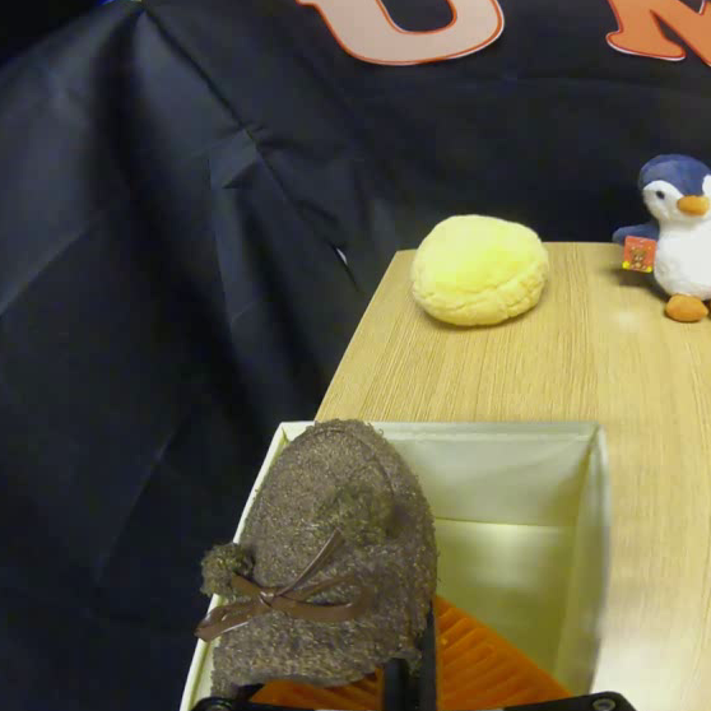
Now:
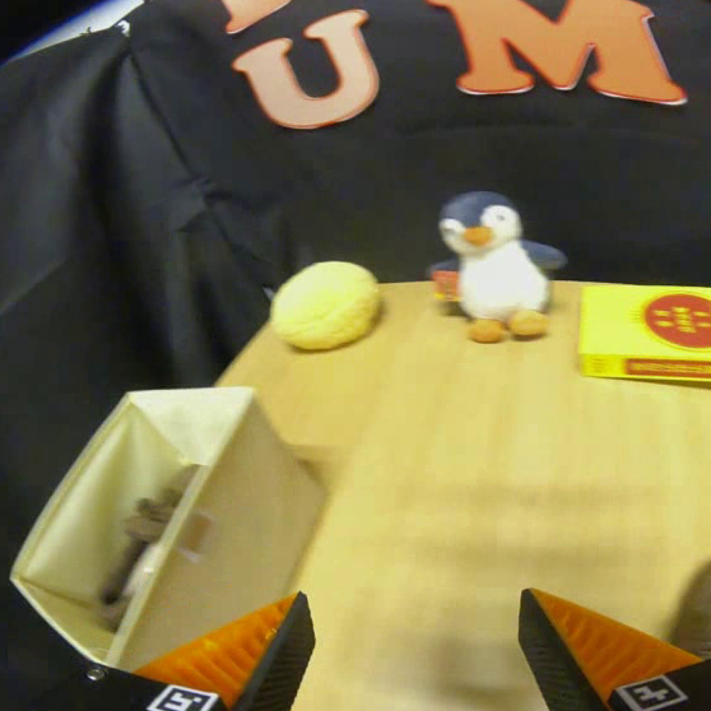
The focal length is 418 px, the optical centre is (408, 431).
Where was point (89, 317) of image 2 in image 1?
[124, 301]
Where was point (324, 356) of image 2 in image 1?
[487, 334]
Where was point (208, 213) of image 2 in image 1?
[263, 165]
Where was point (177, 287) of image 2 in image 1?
[231, 255]
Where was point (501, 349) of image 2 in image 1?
[703, 331]
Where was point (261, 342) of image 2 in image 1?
[382, 315]
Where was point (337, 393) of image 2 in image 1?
[533, 383]
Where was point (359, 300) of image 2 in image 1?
[539, 265]
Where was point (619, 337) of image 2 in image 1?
out of view
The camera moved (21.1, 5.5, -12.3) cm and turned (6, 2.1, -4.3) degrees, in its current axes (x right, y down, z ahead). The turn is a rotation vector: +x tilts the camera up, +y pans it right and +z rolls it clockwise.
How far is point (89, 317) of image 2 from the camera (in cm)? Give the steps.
Match in image 1: (124, 301)
Lens distortion: too large to triangulate
Estimated depth ≈ 66.7 cm
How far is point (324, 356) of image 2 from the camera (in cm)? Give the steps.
Match in image 1: (487, 334)
Lens distortion: too large to triangulate
Estimated depth ≈ 61.0 cm
